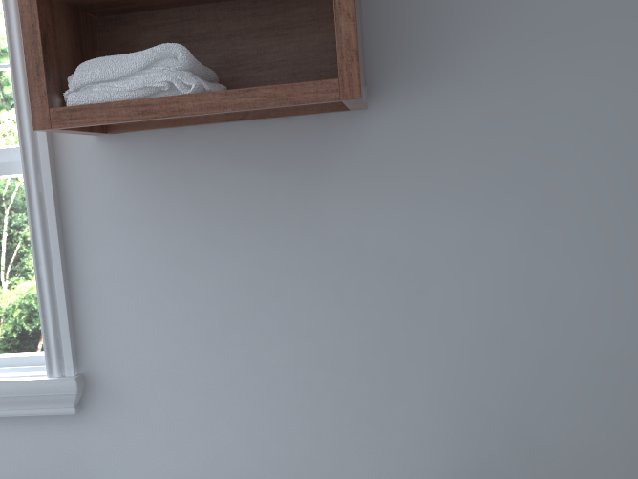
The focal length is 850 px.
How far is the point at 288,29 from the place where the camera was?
1926 mm

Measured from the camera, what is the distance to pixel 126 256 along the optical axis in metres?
2.03

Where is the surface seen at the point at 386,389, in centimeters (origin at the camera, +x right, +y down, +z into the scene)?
(16, 35, 200)

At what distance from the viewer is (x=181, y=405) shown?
6.72 feet

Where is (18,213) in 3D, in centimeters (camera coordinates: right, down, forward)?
(-493, -43, 1362)

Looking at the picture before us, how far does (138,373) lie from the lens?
205cm

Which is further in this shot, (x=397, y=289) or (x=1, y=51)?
(x=1, y=51)

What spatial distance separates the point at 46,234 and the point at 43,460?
58 cm

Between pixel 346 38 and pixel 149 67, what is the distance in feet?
1.28

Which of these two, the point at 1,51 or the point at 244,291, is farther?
the point at 1,51

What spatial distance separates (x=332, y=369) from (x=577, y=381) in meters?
0.55

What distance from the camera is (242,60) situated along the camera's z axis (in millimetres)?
1941

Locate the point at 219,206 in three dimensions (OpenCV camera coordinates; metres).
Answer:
(-0.24, -0.08, 1.99)

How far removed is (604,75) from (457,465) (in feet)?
3.06

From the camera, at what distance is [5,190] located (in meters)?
13.6

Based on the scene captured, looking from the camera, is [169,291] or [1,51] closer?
[169,291]

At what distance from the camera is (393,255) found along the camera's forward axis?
6.46 ft

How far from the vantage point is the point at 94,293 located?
2.04 meters

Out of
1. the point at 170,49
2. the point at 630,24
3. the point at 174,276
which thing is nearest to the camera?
the point at 170,49

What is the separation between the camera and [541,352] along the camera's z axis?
1.96 m

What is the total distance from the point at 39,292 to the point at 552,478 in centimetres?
130

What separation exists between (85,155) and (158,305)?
40 cm

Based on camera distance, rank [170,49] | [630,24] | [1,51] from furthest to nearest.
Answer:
[1,51]
[630,24]
[170,49]
